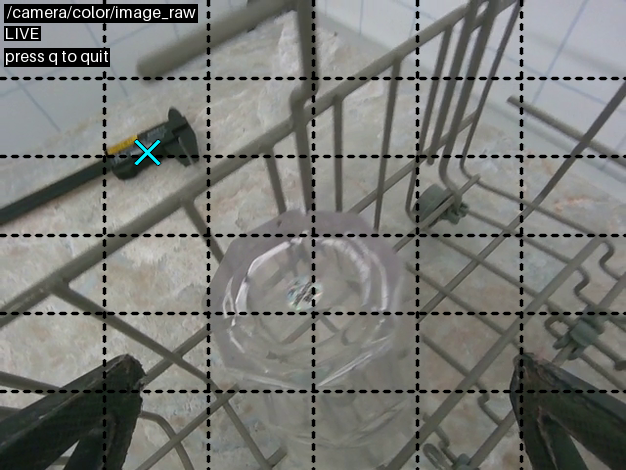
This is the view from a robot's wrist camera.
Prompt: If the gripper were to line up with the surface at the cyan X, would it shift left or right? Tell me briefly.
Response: Going by the photo, left.

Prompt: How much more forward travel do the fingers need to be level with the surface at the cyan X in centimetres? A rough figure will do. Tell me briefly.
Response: The surface at the cyan X: 25cm.

